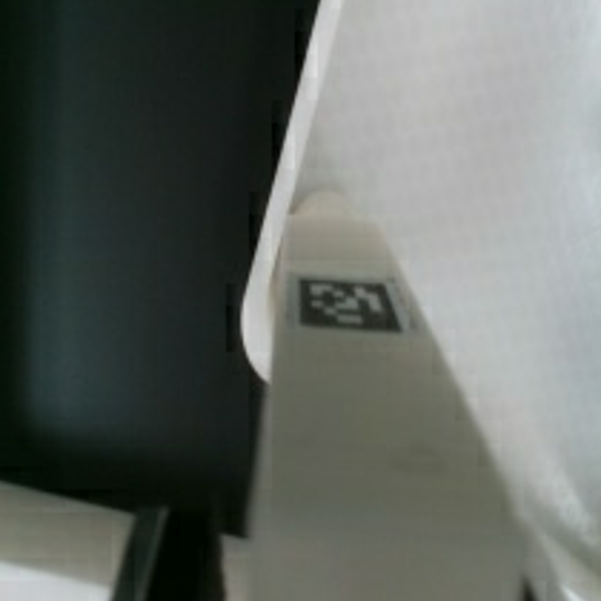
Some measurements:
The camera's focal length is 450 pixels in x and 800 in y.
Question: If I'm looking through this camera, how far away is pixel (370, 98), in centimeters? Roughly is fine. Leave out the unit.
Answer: 17

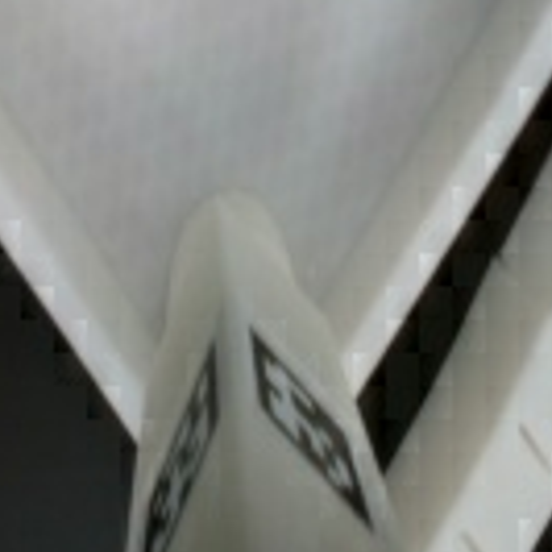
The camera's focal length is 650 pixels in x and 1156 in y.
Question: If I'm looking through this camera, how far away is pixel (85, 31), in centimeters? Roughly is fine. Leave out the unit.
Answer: 17

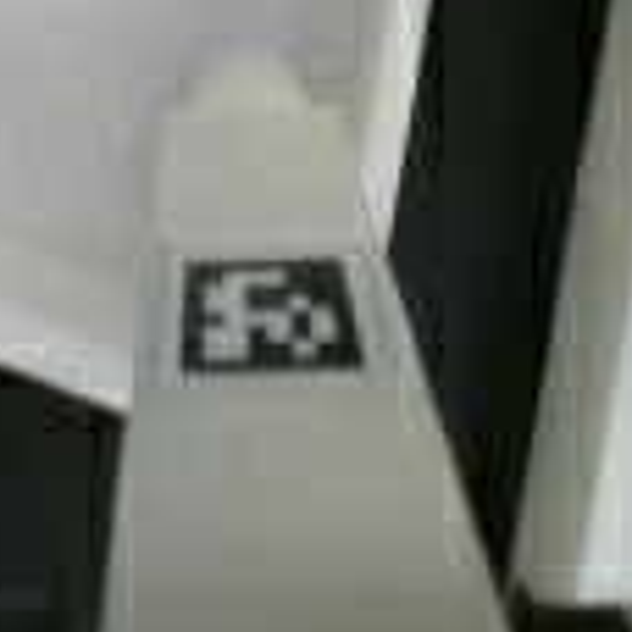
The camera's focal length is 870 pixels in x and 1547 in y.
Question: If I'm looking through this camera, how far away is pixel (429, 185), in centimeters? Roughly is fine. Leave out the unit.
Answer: 19

